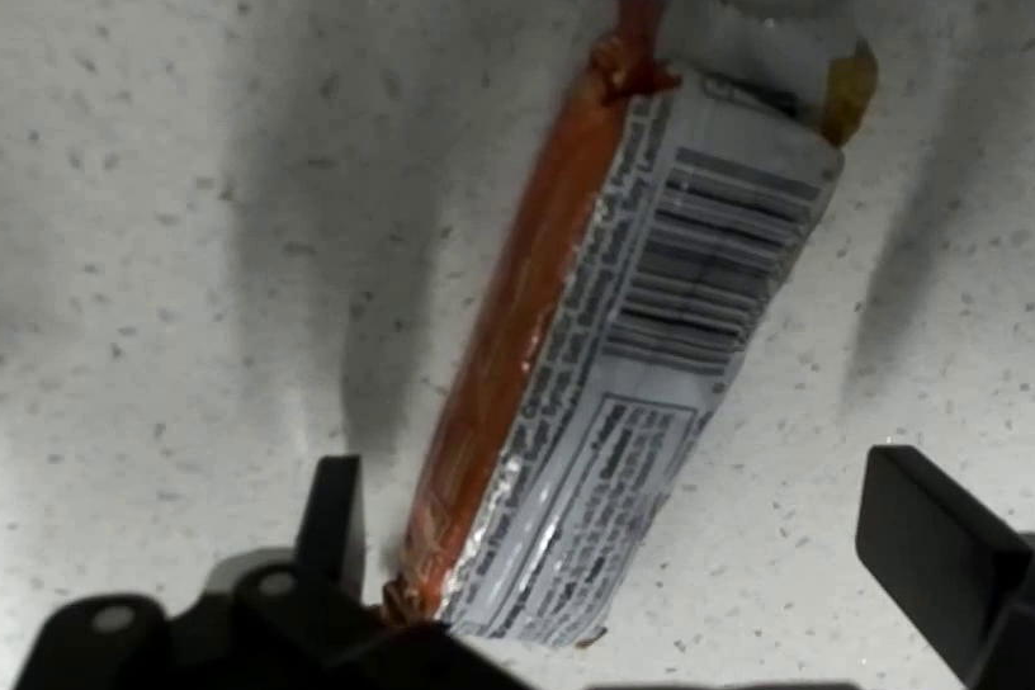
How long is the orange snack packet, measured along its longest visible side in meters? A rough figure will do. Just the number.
0.11
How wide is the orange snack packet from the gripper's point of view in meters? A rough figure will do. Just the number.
0.04
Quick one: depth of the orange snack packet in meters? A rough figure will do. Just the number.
0.14
